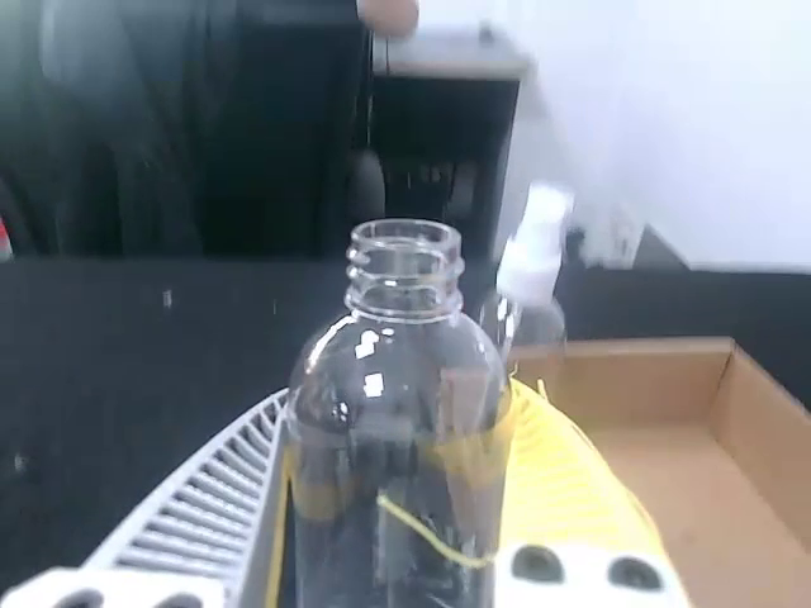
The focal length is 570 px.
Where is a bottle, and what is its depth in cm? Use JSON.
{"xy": [520, 316], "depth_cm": 23.3}
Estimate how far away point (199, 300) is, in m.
0.413
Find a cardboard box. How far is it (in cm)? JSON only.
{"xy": [707, 440], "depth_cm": 31.8}
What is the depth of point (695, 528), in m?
0.270
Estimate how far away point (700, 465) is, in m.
0.303
